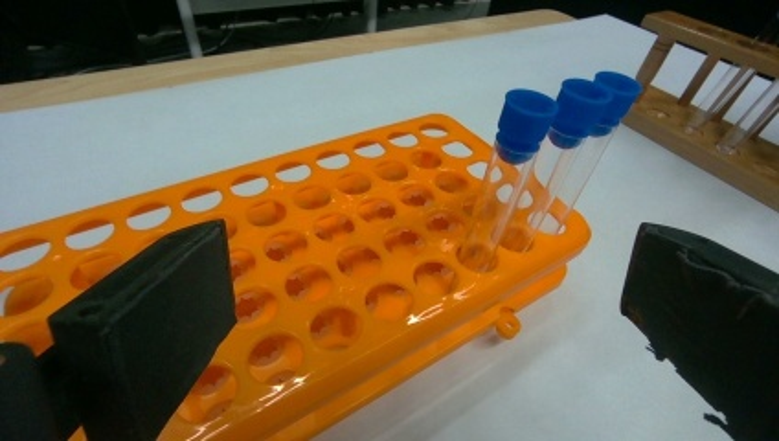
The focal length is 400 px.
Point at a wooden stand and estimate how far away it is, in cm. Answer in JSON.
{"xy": [658, 116], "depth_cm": 35.0}
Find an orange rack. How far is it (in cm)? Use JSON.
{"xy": [361, 300], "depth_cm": 15.0}
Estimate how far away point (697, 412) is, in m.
0.179
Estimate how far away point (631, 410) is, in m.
0.177
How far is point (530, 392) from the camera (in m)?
0.180
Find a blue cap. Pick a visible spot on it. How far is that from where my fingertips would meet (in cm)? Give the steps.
Where the fingertips would meet: at (423, 247), depth ≈ 11.4 cm
Blue cap: at (528, 113), depth ≈ 11.7 cm
Ahead = object depth − fingertip depth = 11.7 − 11.4 = 0.3 cm
Right of the fingertips ≈ 3.1 cm
Down from the fingertips ≈ -3.9 cm
Straight-line distance = √(ahead² + right² + down²) = √(0.3² + 3.1² + (-3.9)²) = 5.0 cm
